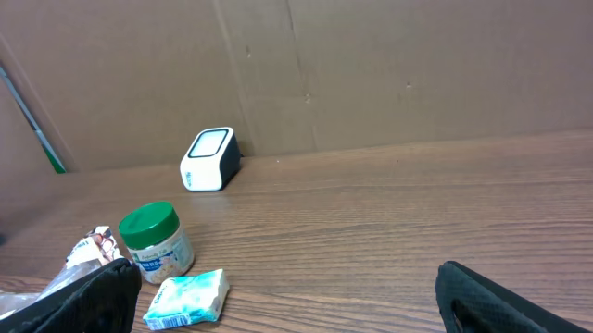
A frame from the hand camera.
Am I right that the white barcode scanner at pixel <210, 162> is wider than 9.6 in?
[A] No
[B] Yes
A

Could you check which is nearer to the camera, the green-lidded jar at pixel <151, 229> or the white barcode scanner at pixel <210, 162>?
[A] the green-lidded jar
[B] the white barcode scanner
A

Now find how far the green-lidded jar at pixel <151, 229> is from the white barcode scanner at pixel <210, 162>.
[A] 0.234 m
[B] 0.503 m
A

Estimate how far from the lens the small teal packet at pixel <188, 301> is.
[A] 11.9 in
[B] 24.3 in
A

